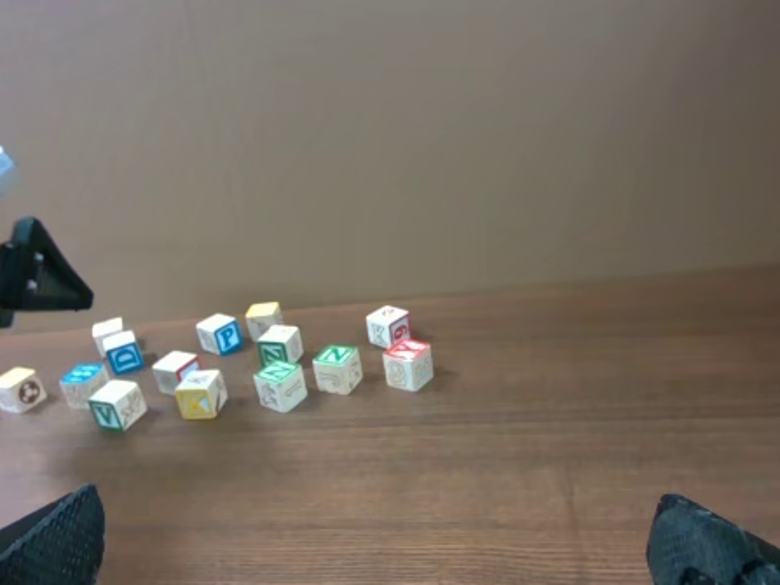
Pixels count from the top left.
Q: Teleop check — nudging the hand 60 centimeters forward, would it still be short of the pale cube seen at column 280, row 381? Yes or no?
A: No
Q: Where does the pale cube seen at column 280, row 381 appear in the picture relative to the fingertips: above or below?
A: Above
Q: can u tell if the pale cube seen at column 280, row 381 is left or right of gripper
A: Left
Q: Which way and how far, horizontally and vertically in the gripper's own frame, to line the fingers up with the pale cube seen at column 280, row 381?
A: 8.0 centimeters to the left, 16.9 centimeters down
